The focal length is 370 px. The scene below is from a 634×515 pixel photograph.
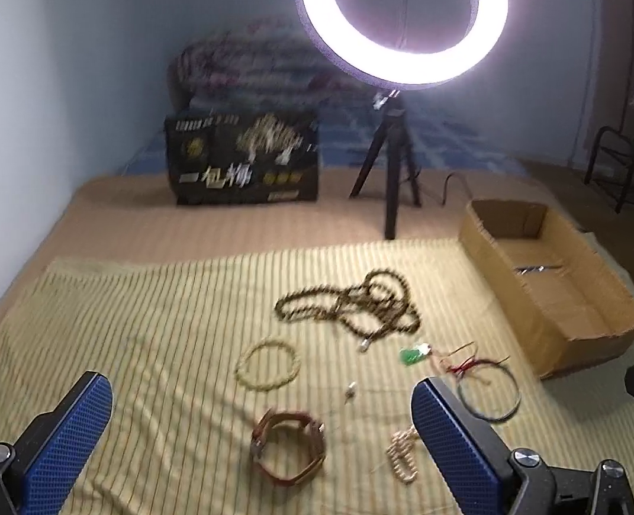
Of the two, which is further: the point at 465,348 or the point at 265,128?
the point at 265,128

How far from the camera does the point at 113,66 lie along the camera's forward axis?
26.55 inches

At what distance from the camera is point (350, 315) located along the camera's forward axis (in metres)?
0.38

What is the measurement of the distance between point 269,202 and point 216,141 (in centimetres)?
12.6

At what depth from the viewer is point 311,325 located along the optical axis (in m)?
0.37

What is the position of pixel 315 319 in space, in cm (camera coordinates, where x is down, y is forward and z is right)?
(6.3, 37.3, -0.1)

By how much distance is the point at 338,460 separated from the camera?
0.25m

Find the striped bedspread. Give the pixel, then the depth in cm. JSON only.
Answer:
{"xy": [150, 499], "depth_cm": 21.0}

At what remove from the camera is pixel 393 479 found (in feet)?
0.79

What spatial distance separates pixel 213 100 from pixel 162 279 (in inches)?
36.19

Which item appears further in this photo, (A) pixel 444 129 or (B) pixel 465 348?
(A) pixel 444 129

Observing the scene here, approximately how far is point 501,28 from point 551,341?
36.6 centimetres

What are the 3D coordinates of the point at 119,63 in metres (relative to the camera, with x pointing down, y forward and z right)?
(-0.486, 0.702, -0.457)

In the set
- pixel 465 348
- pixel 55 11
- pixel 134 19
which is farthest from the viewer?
pixel 134 19

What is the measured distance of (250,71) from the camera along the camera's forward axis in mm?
1088

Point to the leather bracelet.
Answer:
(287, 447)

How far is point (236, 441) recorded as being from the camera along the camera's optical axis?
0.26 m

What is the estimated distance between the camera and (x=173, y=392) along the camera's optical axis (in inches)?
11.45

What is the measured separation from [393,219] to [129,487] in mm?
452
